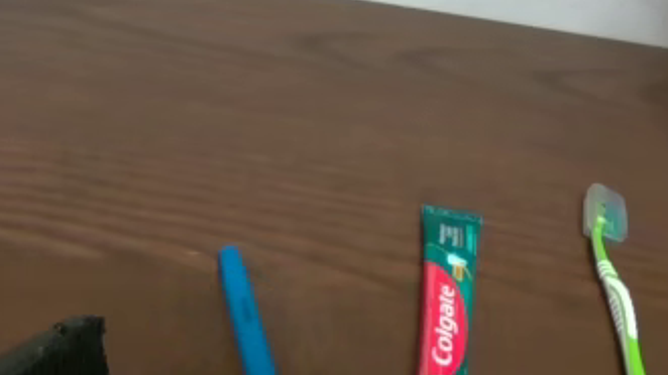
**Question:** To nest the red-and-teal toothpaste tube @ (451, 226) onto the blue plastic razor @ (263, 373), which horizontal direction must the red-and-teal toothpaste tube @ (451, 226) move as the camera sees it: right or left?
**Answer:** Left

**Question:** After giving the photo a quarter turn to the right, is the gripper below or above the blue plastic razor @ (263, 373)?
**Answer:** Below

